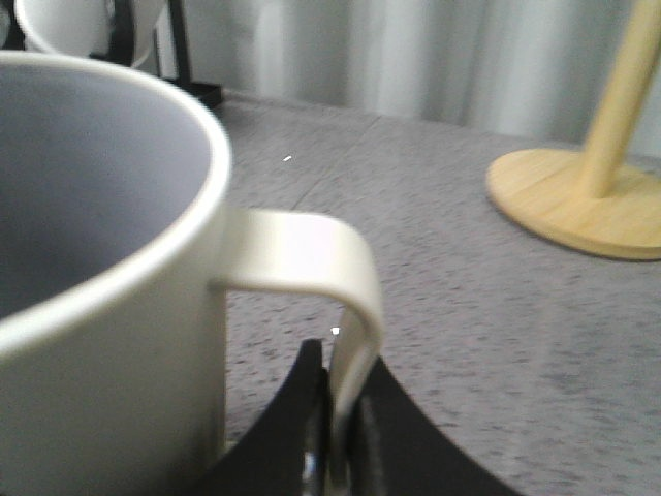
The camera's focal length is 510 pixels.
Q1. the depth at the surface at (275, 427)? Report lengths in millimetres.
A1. 78

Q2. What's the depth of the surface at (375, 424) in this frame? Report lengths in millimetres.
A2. 77

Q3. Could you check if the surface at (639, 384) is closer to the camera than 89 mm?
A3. no

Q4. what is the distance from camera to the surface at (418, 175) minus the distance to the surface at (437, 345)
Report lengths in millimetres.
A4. 151

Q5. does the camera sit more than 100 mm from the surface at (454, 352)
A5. yes

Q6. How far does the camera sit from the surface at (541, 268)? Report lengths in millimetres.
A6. 273

